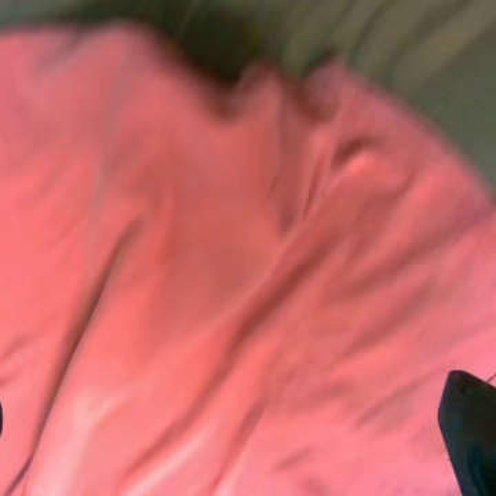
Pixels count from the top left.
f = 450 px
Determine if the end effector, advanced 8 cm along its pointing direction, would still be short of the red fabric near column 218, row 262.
yes
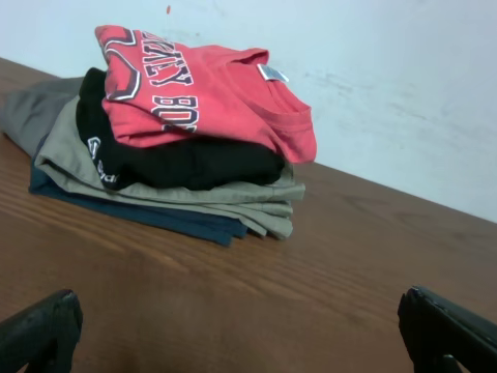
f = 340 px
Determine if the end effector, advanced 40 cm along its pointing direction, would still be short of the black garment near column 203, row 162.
no
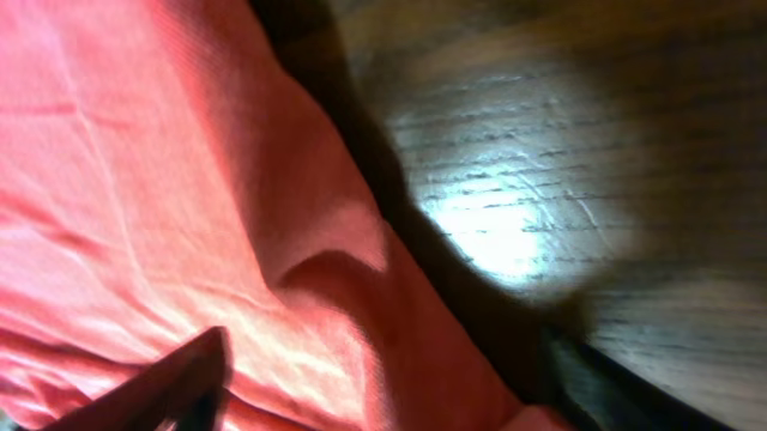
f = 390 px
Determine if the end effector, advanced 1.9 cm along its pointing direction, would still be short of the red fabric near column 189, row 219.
yes
